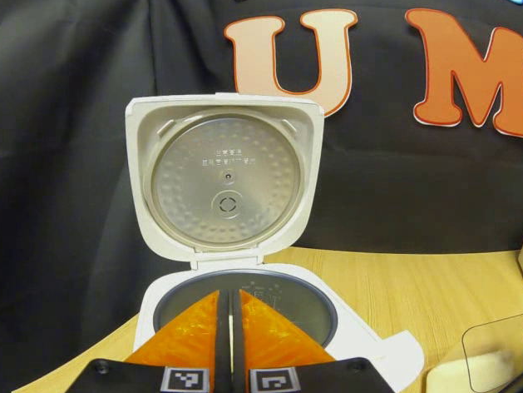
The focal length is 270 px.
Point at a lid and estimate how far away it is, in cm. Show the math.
Location: (223, 147)
Edges: (131, 181), (317, 173)
Size in pixels = sqrt((317 - 131)^2 + (181 - 173)^2) = 186 px
True size ≈ 23.7 cm
Depth = focal length * true size / size in pixels = 270 * 23.7 / 186 = 34.4 cm
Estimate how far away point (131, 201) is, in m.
0.741
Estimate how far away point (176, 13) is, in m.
0.745
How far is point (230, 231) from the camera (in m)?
0.364
